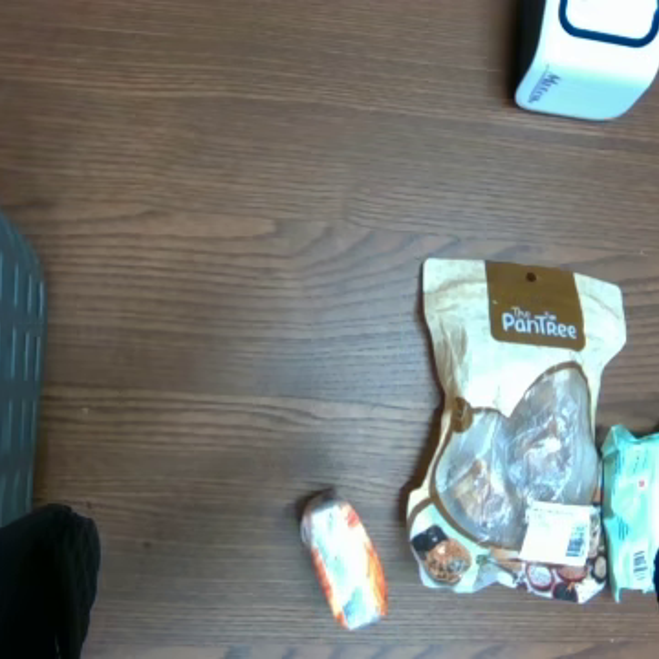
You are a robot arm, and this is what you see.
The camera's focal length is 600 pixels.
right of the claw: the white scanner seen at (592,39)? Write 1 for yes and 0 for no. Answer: 1
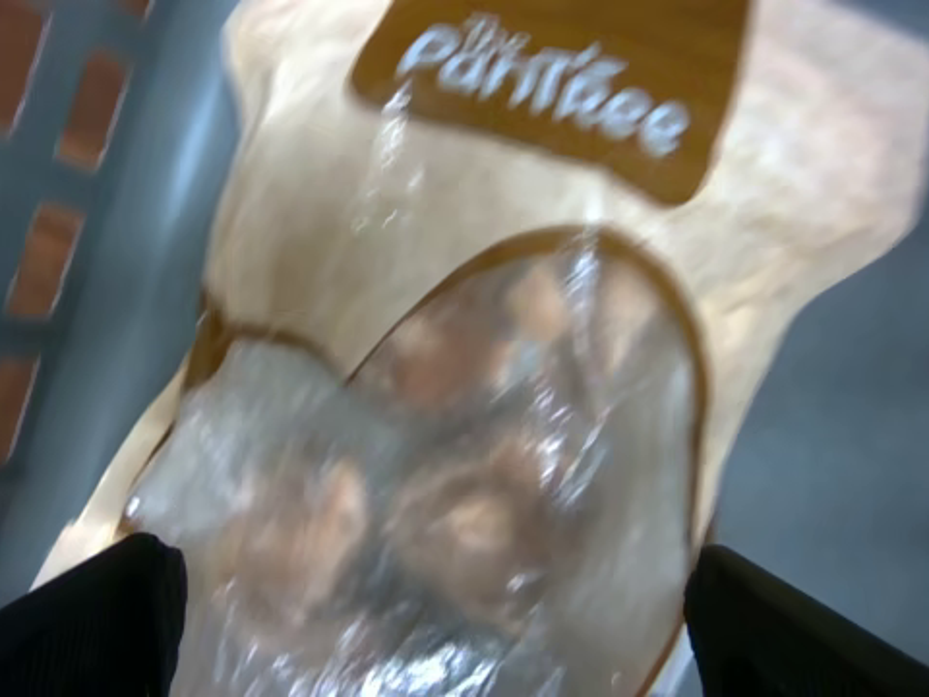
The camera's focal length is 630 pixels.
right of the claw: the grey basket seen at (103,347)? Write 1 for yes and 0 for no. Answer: 0
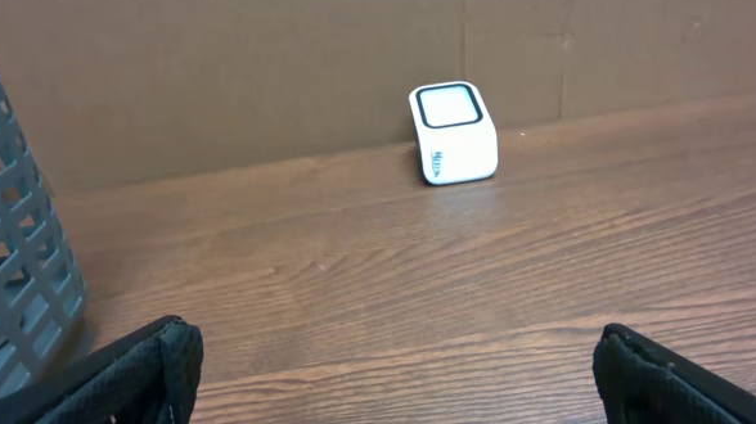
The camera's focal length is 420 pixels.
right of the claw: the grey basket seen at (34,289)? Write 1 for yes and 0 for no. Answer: 0
